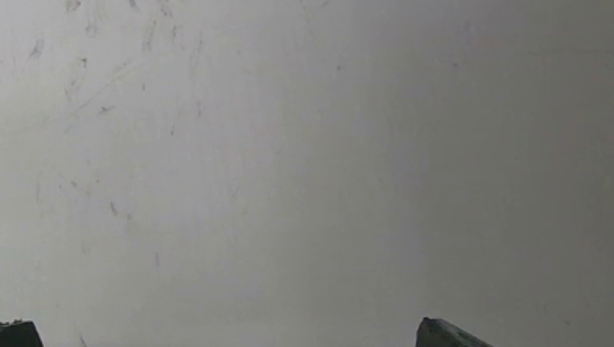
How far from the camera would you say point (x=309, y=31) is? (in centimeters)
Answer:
22.6 centimeters
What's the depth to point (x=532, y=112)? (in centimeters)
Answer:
22.6 centimeters
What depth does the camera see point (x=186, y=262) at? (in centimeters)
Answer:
19.0 centimeters
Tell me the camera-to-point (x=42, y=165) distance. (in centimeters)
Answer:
19.4 centimeters
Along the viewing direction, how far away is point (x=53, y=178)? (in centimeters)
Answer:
19.3 centimeters
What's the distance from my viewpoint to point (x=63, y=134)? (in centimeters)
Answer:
19.9 centimeters
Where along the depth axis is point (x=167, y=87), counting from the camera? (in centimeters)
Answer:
21.0 centimeters
